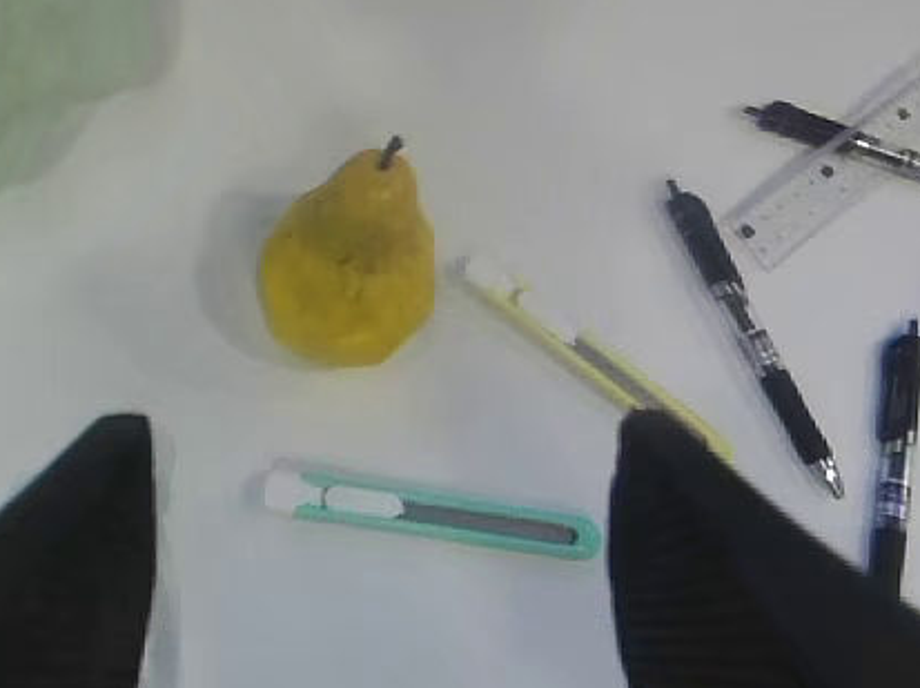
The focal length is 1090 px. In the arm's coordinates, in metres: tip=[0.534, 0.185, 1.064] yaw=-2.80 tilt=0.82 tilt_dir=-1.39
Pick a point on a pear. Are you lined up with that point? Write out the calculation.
Pear: pixel (346, 266)
Going straight down, the gripper lands at: (233, 644)
Offset right in the image ≈ 0.029 m
Offset up in the image ≈ 0.119 m
Image right, in the arm's axes = (cos(yaw), sin(yaw)) = (cos(-2.80), sin(-2.80)) = (-0.942, -0.335)
Image up, in the arm's axes = (-sin(yaw), cos(yaw)) = (0.335, -0.942)
Move = offset right × image right + offset up × image up = 0.029 × (-0.942, -0.335) + 0.119 × (0.335, -0.942) = (0.013, -0.122) m
New position = tip + move = (0.534, 0.185) + (0.013, -0.122) = (0.547, 0.063) m
Distance to move = √(0.013² + (-0.122)²) = 0.123 m
Lined up (within 0.02 m)? 0.123 ≥ 0.02, so no
